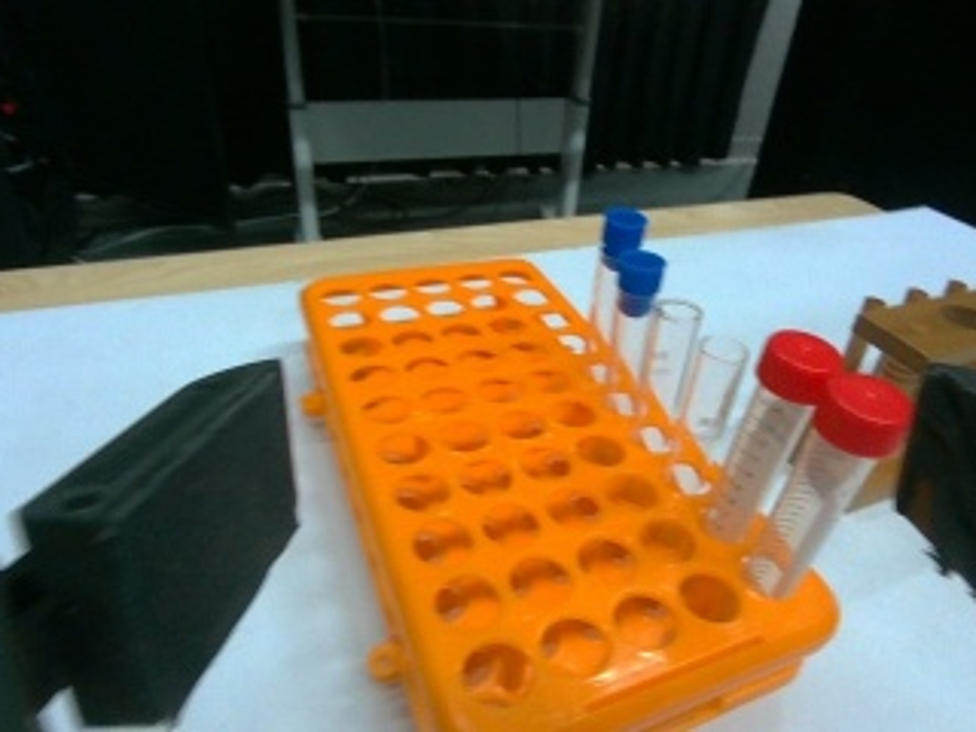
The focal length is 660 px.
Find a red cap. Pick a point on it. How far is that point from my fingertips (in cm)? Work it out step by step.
Where the fingertips would meet: at (594, 405), depth ≈ 11.2 cm
Red cap: at (800, 361), depth ≈ 17.0 cm
Forward = object depth − fingertip depth = 17.0 − 11.2 = 5.8 cm
Right of the fingertips ≈ 5.9 cm
Down from the fingertips ≈ -0.8 cm
Straight-line distance = √(forward² + right² + down²) = √(5.8² + 5.9² + (-0.8)²) = 8.3 cm
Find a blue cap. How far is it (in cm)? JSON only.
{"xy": [626, 221], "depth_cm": 24.3}
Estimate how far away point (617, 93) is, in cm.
233.7
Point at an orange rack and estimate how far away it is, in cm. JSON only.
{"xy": [574, 617], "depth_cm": 18.5}
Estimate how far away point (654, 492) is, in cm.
22.9
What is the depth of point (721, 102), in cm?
255.4
